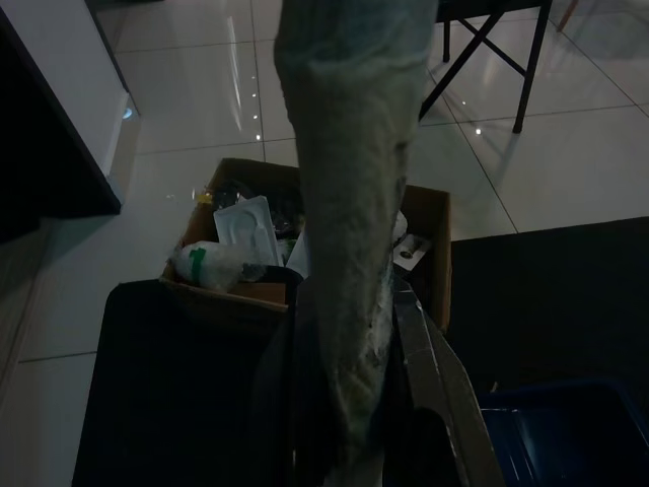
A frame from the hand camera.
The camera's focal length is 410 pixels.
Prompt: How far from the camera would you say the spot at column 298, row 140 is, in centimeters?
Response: Its depth is about 6.2 centimeters.

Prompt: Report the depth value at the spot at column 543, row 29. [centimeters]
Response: It's about 81.1 centimeters away.

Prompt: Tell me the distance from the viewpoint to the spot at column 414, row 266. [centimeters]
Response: Roughly 68.1 centimeters.

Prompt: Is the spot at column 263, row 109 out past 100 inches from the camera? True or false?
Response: false

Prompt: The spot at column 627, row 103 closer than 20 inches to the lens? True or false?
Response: false

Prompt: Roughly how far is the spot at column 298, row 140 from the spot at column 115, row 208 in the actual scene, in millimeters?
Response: About 922 millimeters apart.

